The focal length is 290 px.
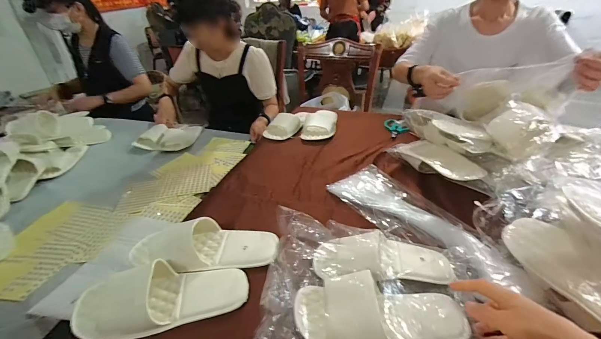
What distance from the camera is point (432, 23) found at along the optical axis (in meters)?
1.052

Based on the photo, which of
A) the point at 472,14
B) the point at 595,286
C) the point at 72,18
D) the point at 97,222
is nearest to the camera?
the point at 595,286

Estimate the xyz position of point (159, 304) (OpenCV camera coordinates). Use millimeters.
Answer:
(-217, 206, 442)

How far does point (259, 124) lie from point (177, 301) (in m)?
0.830

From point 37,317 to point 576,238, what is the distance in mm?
895

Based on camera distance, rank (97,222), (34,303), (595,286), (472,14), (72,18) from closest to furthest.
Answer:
1. (595,286)
2. (34,303)
3. (97,222)
4. (472,14)
5. (72,18)

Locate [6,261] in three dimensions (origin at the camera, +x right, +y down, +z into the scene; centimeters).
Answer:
(-64.9, 20.2, 63.4)

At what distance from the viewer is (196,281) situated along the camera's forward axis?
1.519 ft

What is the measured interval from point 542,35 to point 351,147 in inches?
28.65

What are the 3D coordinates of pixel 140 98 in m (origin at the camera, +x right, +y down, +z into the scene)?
(-0.901, -0.401, 1.620)

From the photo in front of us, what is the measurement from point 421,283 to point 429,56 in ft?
2.882

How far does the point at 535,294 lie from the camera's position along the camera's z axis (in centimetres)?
42.0

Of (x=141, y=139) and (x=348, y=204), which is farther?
(x=141, y=139)

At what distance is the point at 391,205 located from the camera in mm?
601

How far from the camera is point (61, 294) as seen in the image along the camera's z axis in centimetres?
56.9

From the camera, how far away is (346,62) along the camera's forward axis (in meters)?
1.449

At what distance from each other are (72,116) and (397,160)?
1.209 meters

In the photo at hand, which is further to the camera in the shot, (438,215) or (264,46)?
(264,46)

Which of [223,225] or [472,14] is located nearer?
[223,225]

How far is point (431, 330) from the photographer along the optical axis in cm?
37.3

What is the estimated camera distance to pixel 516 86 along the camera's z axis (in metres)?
0.689

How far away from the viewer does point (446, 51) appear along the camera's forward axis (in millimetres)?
1038

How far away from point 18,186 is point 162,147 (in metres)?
0.408
